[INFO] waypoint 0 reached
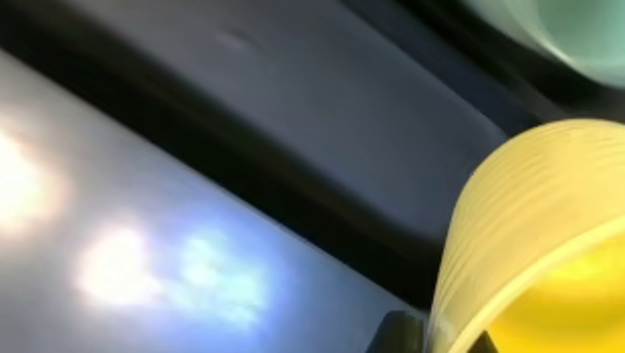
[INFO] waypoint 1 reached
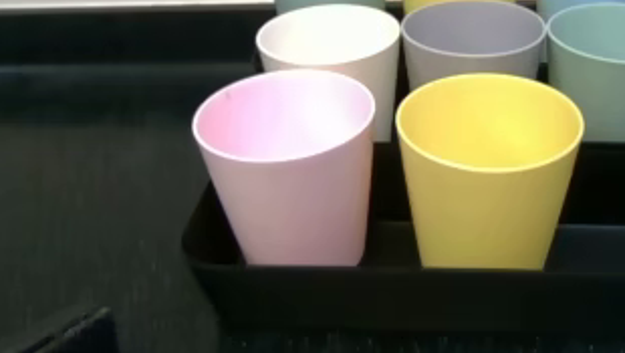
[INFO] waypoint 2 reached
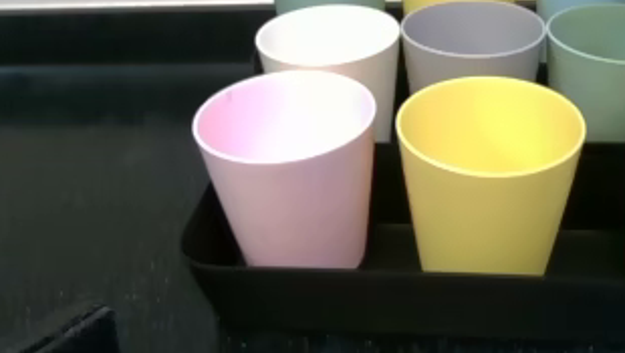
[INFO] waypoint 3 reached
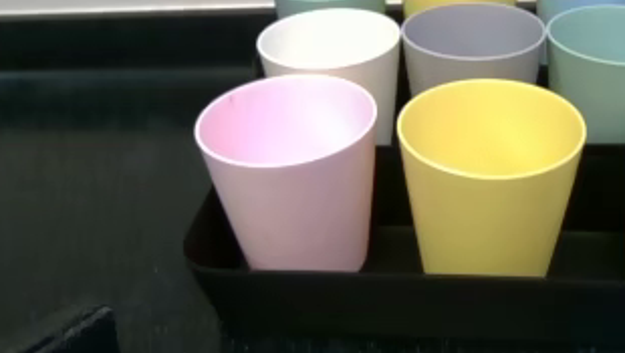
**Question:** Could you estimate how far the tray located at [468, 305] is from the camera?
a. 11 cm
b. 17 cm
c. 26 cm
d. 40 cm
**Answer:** c

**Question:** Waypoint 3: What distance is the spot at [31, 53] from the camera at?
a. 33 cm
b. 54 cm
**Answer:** b

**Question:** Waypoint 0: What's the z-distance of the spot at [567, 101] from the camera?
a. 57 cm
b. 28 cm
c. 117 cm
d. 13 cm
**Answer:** b

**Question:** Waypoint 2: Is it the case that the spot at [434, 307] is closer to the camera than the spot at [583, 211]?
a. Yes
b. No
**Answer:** a

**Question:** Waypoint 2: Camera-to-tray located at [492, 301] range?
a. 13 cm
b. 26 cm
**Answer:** b

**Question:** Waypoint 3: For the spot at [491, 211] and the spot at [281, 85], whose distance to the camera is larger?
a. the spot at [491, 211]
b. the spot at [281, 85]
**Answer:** b

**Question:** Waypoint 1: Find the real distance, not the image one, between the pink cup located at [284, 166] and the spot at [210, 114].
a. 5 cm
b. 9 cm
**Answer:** a

